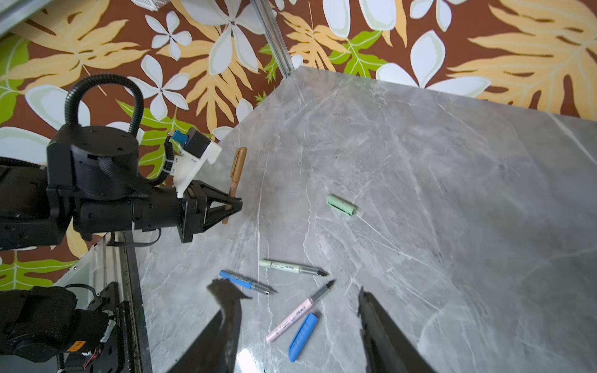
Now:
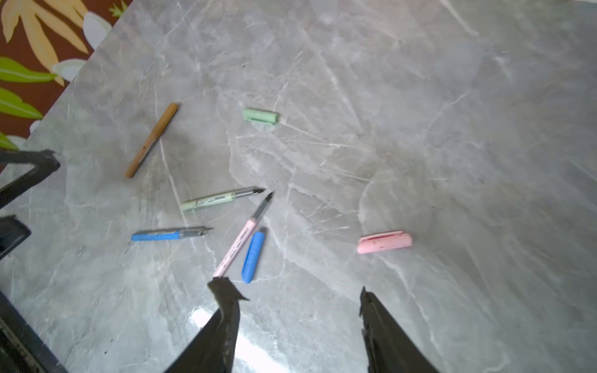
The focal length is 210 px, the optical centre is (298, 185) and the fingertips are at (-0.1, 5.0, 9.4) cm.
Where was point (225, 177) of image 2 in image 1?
[298, 248]
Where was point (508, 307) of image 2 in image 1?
out of view
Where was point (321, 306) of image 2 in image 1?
out of view
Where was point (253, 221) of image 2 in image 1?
[310, 302]
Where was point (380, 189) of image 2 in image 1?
[450, 326]
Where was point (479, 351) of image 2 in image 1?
out of view
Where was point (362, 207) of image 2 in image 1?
[424, 336]
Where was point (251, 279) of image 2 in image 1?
[295, 359]
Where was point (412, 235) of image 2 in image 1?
out of view
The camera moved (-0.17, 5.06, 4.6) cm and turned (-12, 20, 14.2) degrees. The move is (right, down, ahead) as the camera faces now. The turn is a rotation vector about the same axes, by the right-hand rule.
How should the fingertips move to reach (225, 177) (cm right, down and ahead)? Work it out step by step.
In image 1: (298, 248)
Lens distortion: small, but non-square pixels can throw off triangulation
Depth by eye ≈ 30.9 cm
Right of the camera = (x - centre x) · depth / focal length = (225 - 298) · 30.9 / 210 = -10.7 cm
Down from the camera = (y - centre y) · depth / focal length = (177 - 185) · 30.9 / 210 = -1.2 cm
Offset = (right, down, depth) - fingertips = (-10.7, -1.2, 30.9) - (-0.1, 5.0, 9.4) = (-10.6, -6.2, 21.5) cm
Would the fingertips close on that exact spot? no
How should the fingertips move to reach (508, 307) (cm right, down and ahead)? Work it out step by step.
In image 1: out of view, so can't triangulate
Depth by eye ≈ 20.6 cm
Right of the camera ≈ 20.7 cm
Down from the camera ≈ 11.2 cm
Offset = (right, down, depth) - fingertips = (20.7, 11.2, 20.6) - (-0.1, 5.0, 9.4) = (20.8, 6.2, 11.2) cm
Would the fingertips close on that exact spot? no
